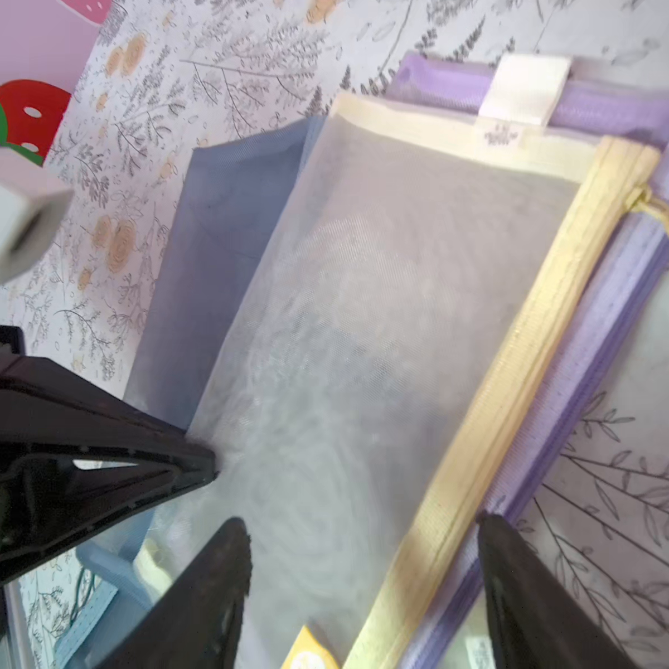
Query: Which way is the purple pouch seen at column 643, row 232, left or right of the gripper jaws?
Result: right
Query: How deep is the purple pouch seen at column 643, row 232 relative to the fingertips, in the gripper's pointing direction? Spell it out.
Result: thirty-nine millimetres
